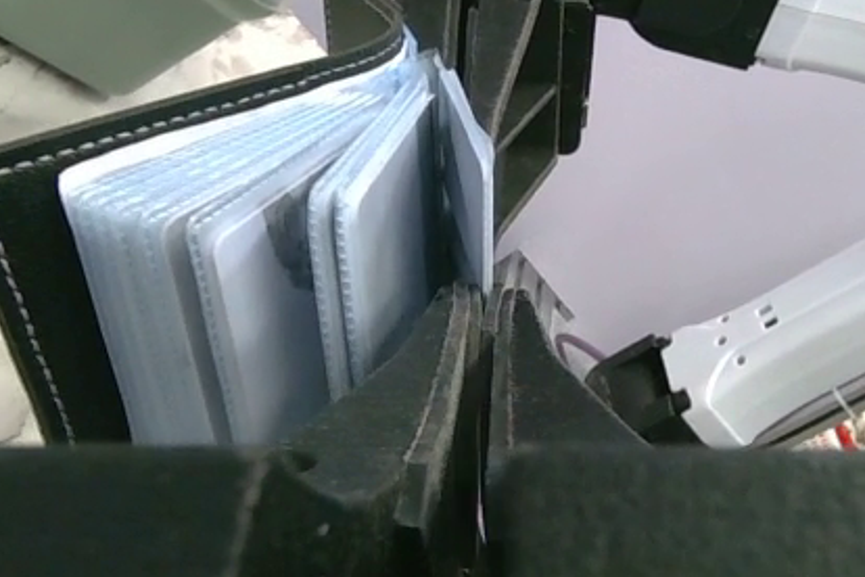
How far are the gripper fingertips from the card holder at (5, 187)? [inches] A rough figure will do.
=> 3
